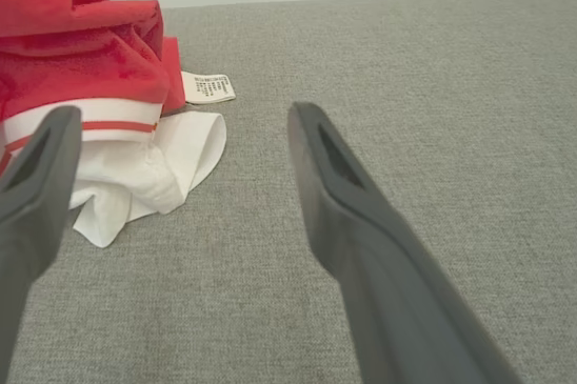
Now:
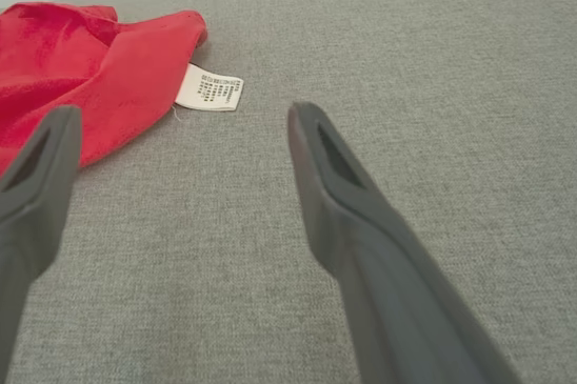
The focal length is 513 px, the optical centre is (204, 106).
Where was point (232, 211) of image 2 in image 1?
[187, 215]
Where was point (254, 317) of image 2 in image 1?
[200, 304]
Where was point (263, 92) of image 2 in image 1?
[224, 112]
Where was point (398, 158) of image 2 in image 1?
hidden
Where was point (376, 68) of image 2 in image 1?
[324, 98]
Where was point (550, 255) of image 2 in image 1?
[453, 261]
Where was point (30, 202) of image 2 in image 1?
on the gripper
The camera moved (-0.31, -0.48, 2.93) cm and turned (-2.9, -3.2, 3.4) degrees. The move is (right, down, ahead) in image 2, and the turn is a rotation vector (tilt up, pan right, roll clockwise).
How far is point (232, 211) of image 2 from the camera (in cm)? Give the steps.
Same point in image 1: (187, 215)
Lens distortion: small
With the camera's turn undone = (187, 215) rotated by (2.9, 3.2, -3.4) degrees = (221, 188)
Disparity in y = 188 - 211 = -23 px
Pixels from centre = 188 - 106 = 82 px
Depth = (focal length * move down - pixels from centre * move ahead) / disparity = (513 * (-0.48) - 82 * 2.93) / (-23) = (-246.24 - 240.26) / (-23) = -486.5 / (-23) = 21.2 cm
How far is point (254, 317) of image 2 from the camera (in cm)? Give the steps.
Same point in image 1: (200, 304)
Lens distortion: small
With the camera's turn undone = (200, 304) rotated by (2.9, 3.2, -3.4) degrees = (239, 274)
Disparity in y = 274 - 317 = -43 px
Pixels from centre = 274 - 106 = 168 px
Depth = (focal length * move down - pixels from centre * move ahead) / disparity = (513 * (-0.48) - 168 * 2.93) / (-43) = (-246.24 - 492.24) / (-43) = -738.48 / (-43) = 17.2 cm
